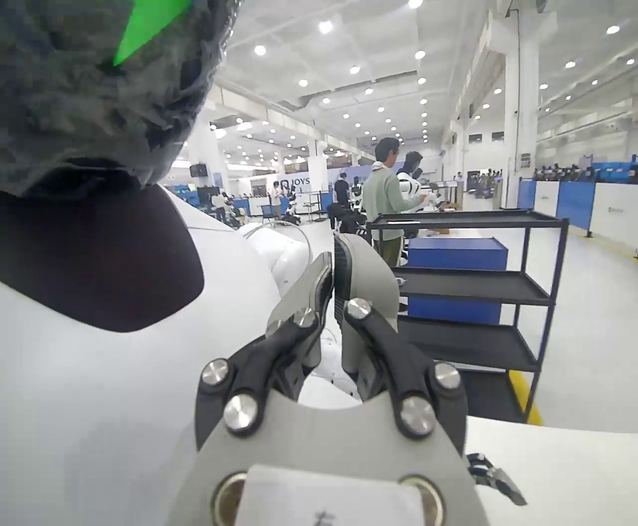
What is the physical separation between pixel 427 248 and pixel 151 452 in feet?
6.189

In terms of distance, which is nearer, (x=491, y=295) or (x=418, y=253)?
(x=491, y=295)

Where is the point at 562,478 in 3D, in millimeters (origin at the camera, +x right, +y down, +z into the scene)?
(501, 475, 432)

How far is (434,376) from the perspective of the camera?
6.8 cm

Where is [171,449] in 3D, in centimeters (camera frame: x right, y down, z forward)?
(-9.4, 12.1, 13.5)

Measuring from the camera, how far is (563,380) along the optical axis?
1.534 metres

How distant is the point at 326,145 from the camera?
243.62 inches

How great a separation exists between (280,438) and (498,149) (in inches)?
308.05

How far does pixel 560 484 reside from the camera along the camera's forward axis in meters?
0.423

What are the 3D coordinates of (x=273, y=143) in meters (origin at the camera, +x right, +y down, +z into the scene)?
(-1.322, -2.870, 6.116)

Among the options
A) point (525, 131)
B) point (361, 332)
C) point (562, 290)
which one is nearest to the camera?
point (361, 332)

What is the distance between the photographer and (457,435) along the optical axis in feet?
0.183

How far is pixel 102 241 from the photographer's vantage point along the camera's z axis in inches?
5.94

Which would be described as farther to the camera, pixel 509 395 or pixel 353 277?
pixel 509 395

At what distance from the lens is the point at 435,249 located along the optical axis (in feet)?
5.802

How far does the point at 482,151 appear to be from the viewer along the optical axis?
19.759 feet

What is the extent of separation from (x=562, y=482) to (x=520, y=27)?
236.01 inches

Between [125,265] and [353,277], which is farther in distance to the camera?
[125,265]

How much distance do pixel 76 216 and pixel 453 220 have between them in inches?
51.71

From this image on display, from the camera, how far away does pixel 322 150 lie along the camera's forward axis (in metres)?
6.179

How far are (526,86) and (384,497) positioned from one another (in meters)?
5.937

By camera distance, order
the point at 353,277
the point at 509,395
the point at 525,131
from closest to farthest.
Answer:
the point at 353,277, the point at 509,395, the point at 525,131

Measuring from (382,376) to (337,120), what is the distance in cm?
722.3
